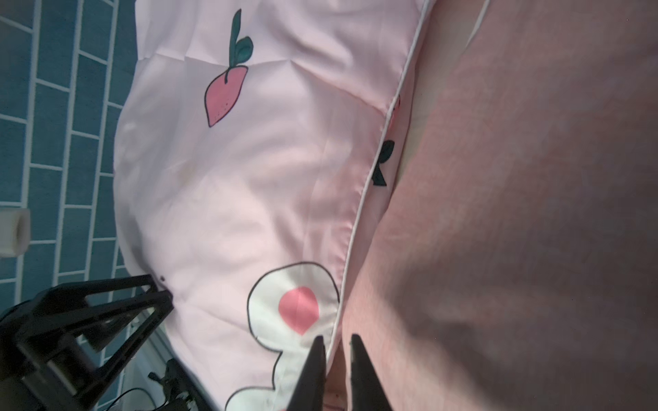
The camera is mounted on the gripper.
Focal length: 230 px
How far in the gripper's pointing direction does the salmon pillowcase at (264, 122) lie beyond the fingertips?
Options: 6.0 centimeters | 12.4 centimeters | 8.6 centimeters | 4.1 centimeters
8.6 centimeters

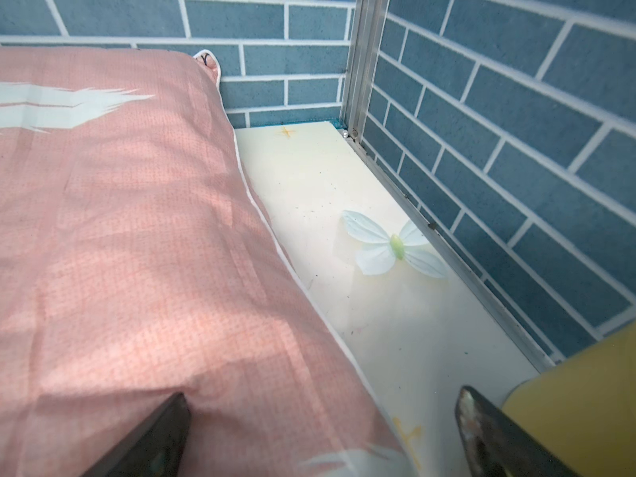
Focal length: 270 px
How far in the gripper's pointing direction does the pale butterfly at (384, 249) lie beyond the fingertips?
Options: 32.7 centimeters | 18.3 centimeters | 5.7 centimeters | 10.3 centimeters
18.3 centimeters

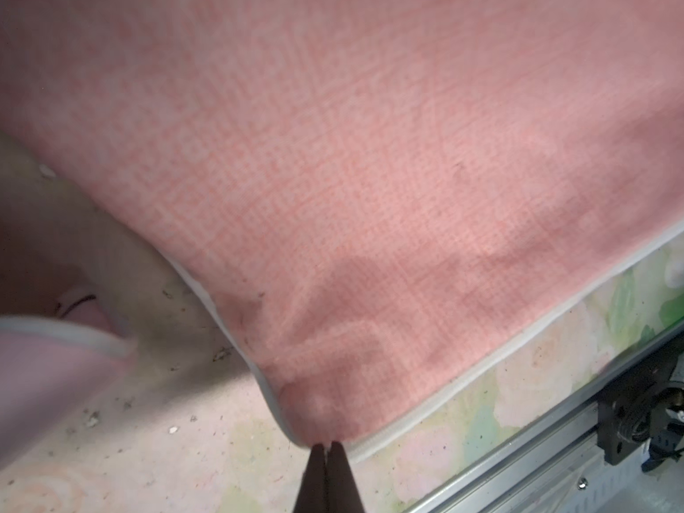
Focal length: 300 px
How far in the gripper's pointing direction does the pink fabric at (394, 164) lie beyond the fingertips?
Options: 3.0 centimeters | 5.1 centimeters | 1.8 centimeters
3.0 centimeters

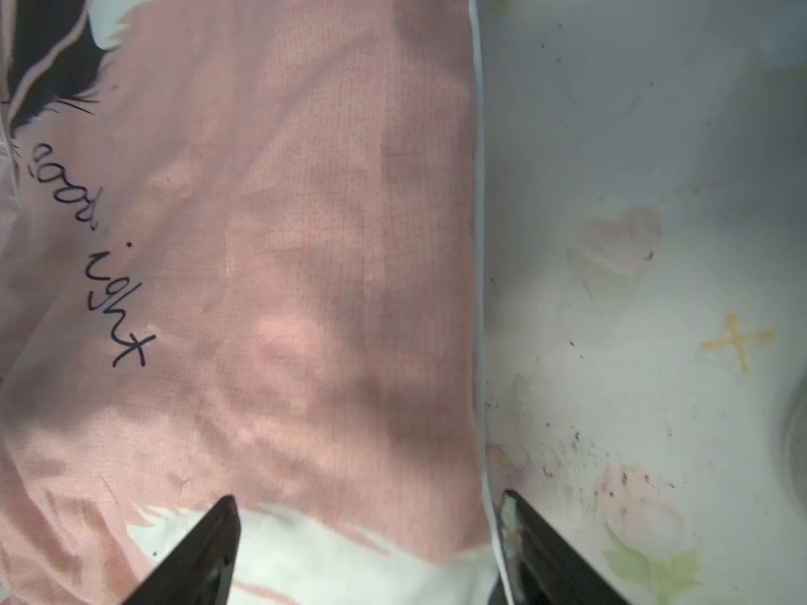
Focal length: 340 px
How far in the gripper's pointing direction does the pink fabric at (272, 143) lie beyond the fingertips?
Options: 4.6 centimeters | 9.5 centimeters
9.5 centimeters

